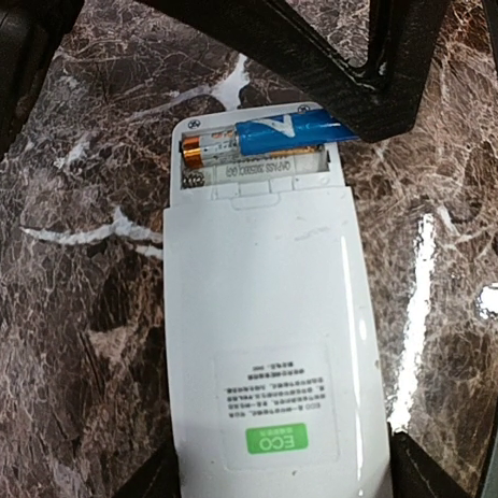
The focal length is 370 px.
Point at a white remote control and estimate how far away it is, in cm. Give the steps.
Pixel: (268, 356)
Endpoints: (165, 329), (371, 306)
Size in the image = √((371 - 165)² + (329 - 306)²) = 207 px
Actual size ≈ 5.4 cm
Distance = focal length × actual size / size in the image = 370 × 5.4 / 207 = 9.7 cm
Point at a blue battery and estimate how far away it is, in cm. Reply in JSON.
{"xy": [288, 131], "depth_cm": 10.1}
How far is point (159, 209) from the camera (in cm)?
12.1
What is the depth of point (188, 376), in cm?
8.8
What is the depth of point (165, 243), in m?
0.099
